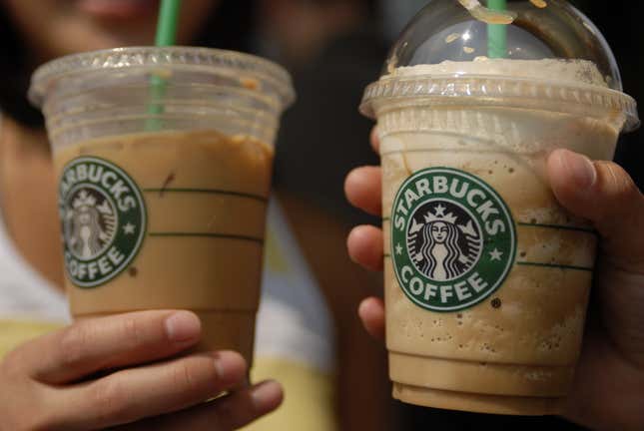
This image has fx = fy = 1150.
(1) So how long's the cup rim seen at x=491, y=94, in cm?
Solution: 10
(2) how far the flat plastic lid seen at x=169, y=61 from the green circular logo seen at x=450, y=239
Use cm.
Solution: 13
(3) Please tell me how long the flat plastic lid seen at x=169, y=61 is. Use cm.
Solution: 10
(4) How wide does the green circular logo seen at x=450, y=239 measure, in cm?
Solution: 5
